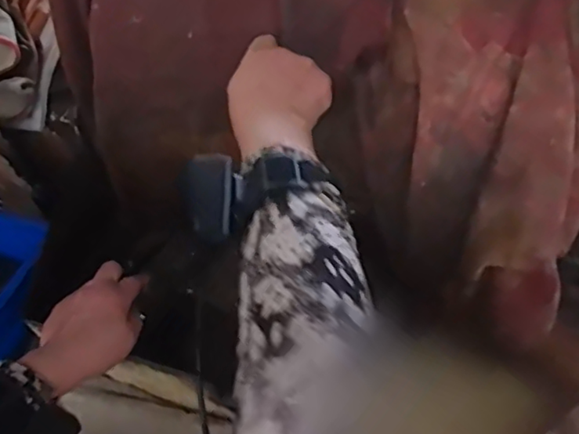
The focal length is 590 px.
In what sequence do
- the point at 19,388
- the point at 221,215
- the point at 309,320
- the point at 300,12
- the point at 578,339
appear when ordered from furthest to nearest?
the point at 578,339 → the point at 300,12 → the point at 19,388 → the point at 221,215 → the point at 309,320

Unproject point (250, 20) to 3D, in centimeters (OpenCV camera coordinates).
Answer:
(-3.9, -19.2, 56.5)

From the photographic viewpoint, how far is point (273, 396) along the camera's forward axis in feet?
0.931

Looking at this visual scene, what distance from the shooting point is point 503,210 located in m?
0.581

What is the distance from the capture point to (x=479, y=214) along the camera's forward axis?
604 millimetres

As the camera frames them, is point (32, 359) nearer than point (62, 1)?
Yes

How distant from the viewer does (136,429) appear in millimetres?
655

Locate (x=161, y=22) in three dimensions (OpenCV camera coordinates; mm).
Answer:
(-127, -193, 566)

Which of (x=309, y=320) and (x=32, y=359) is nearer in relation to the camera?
(x=309, y=320)

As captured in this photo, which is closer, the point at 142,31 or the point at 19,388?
the point at 19,388

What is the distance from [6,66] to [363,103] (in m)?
0.414

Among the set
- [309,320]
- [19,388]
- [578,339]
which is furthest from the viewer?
[578,339]

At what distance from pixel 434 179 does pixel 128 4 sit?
0.350 meters

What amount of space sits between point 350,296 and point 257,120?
7.47 inches

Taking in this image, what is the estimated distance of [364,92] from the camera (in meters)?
0.573

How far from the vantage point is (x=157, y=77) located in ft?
1.894

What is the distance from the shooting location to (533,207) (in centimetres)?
56.1

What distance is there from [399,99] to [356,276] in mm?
284

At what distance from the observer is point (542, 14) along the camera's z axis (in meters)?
0.535

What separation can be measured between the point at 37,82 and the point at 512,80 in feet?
1.716

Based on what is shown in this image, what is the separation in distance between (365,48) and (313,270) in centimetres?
28.5

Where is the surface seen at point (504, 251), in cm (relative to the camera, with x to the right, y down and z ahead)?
(19.8, 3.1, 58.3)

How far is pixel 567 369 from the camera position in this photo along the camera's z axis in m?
0.847
